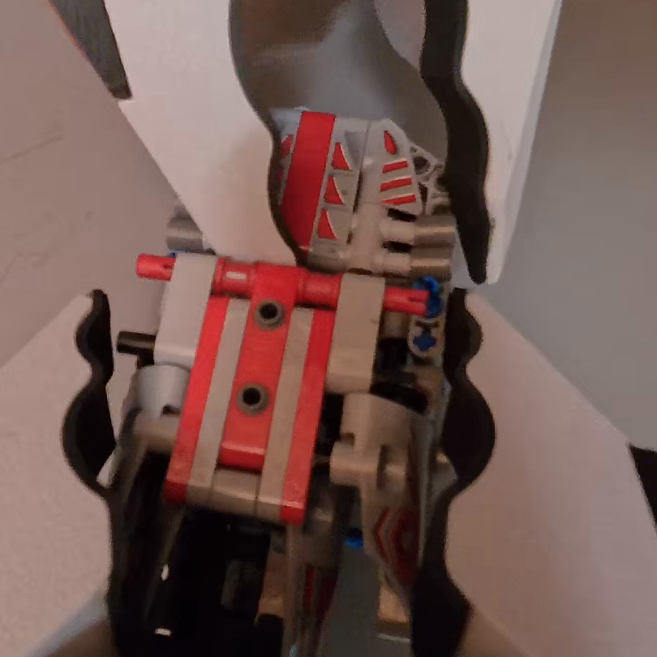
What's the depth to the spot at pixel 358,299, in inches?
approx. 4.8 inches
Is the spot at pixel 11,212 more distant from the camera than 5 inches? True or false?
true
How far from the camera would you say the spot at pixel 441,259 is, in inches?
approx. 5.6 inches
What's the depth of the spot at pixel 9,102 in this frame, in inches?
approx. 9.5 inches
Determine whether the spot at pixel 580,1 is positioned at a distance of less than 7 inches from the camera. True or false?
false
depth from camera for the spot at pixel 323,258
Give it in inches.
approx. 5.6 inches
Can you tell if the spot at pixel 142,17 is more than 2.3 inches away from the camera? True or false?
true
